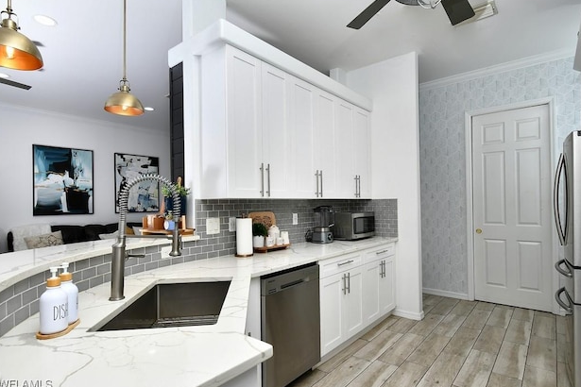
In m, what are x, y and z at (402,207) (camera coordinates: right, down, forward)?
(1.24, 0.15, 3.65)

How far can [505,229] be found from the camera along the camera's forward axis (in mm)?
3900

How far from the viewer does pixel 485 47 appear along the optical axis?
3.47 meters

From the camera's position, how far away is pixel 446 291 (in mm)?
4266

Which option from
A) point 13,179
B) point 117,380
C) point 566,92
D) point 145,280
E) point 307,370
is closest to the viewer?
point 117,380

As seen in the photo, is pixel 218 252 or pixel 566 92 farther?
pixel 566 92

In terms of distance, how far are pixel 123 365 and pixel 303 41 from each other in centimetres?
316

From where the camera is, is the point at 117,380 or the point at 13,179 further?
the point at 13,179

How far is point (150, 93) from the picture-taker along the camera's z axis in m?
4.86

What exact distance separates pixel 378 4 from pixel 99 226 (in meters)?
5.50

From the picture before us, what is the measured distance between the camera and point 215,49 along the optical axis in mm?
2261

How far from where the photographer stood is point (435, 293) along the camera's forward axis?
4.34 m

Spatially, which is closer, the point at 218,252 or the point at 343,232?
the point at 218,252

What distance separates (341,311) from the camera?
106 inches

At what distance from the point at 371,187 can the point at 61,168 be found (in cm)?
502

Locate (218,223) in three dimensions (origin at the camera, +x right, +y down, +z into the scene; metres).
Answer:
(-0.55, 0.23, 2.53)

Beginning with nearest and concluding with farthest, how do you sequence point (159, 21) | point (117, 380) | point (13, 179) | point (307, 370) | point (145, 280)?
1. point (117, 380)
2. point (145, 280)
3. point (307, 370)
4. point (159, 21)
5. point (13, 179)

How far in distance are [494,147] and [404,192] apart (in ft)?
4.44

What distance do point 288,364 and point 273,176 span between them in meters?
1.32

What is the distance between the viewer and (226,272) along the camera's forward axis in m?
1.96

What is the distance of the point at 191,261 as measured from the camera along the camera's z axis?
2.30 meters

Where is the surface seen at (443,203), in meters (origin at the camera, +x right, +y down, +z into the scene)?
(2.00, 0.13, 4.32)

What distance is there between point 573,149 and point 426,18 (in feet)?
5.34
